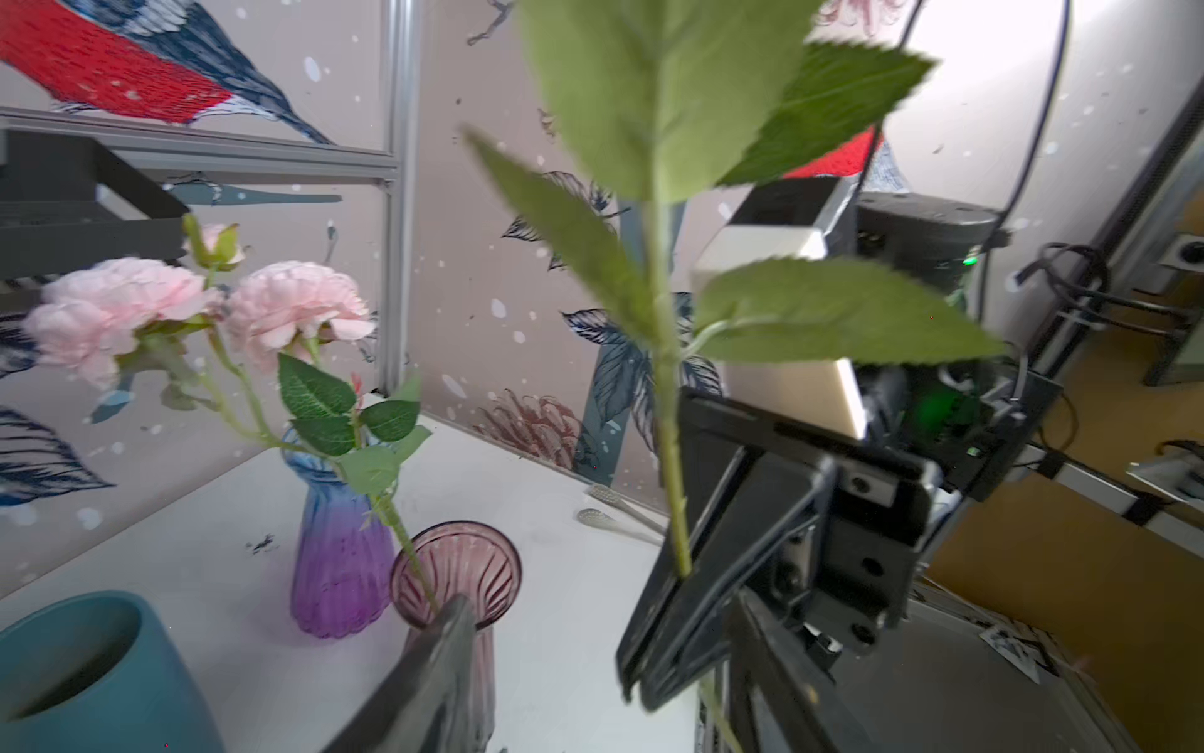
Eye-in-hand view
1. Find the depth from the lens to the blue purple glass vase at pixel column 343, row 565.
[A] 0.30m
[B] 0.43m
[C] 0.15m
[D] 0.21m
B
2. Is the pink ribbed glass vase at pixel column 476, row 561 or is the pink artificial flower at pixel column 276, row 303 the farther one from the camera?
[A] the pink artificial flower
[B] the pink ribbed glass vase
B
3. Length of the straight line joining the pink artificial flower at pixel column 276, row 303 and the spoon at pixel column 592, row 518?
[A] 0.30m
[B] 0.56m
B
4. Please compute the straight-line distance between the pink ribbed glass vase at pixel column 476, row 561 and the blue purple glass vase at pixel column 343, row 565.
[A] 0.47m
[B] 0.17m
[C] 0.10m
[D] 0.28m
B
